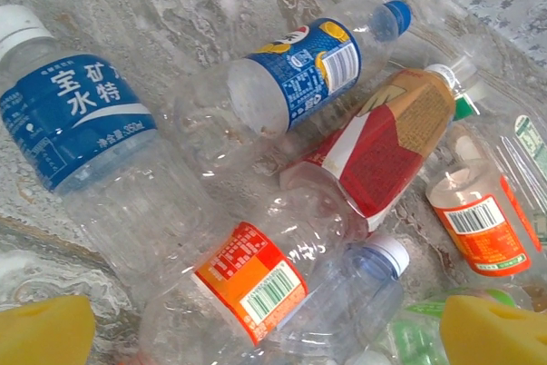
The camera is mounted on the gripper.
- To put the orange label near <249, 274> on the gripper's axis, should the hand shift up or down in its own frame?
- down
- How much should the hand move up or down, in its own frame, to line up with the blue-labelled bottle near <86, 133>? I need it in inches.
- 0.9 in up
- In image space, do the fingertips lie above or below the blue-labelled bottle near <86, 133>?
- below
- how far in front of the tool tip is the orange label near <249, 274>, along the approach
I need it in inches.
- 3.1 in
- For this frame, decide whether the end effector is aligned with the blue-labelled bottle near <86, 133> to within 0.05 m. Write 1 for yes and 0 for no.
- 0
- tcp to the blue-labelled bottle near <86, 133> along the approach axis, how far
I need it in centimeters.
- 8.4 cm
